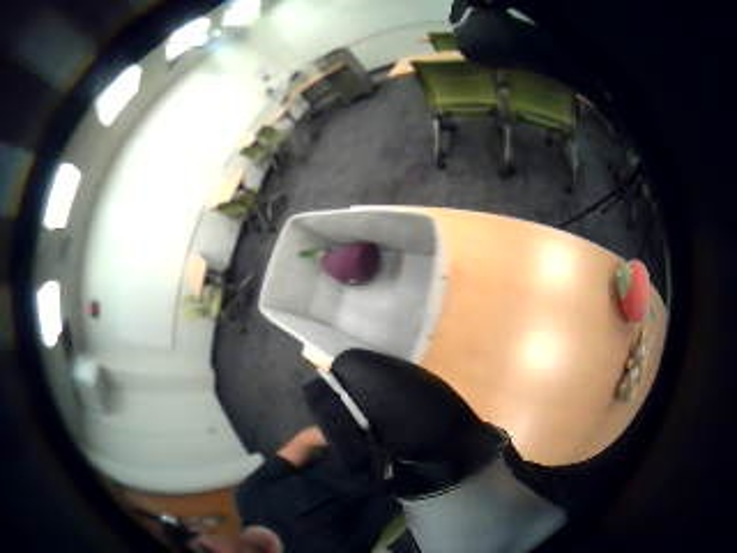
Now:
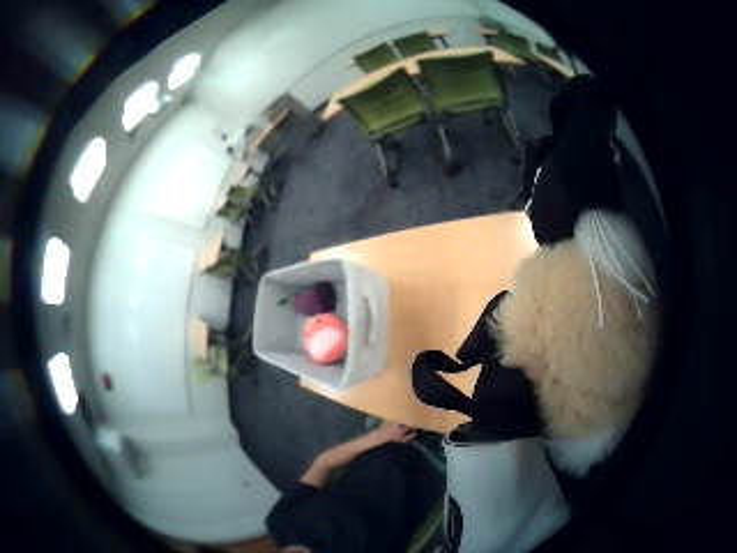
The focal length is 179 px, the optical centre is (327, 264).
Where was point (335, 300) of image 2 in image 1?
[375, 269]
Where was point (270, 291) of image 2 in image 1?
[295, 237]
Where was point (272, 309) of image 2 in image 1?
[290, 259]
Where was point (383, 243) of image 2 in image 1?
[452, 218]
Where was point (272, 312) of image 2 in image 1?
[289, 262]
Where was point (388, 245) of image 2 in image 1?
[458, 223]
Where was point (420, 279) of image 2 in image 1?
[488, 273]
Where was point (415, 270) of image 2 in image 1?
[485, 261]
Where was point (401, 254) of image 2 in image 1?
[473, 238]
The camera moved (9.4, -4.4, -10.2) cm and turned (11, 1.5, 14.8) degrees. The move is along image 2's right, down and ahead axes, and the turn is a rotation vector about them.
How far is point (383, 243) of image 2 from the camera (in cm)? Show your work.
Same point in image 1: (452, 218)
Lens distortion: too large to triangulate
Estimated depth: about 47.3 cm
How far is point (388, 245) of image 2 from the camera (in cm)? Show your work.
Same point in image 1: (458, 223)
Lens distortion: too large to triangulate
Estimated depth: about 46.0 cm
